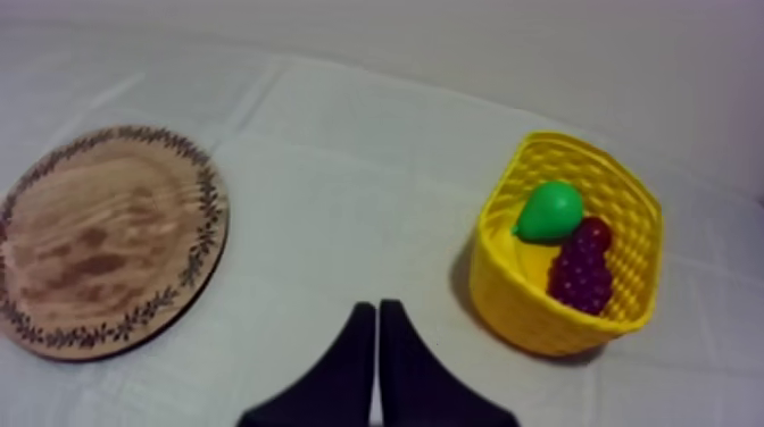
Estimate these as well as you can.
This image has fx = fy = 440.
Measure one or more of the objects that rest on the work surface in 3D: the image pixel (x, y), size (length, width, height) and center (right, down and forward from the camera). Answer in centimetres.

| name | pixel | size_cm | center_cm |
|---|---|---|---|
| yellow basket | [507, 279] | [21.9, 17.9, 10.3] | [18.1, 3.4, 40.7] |

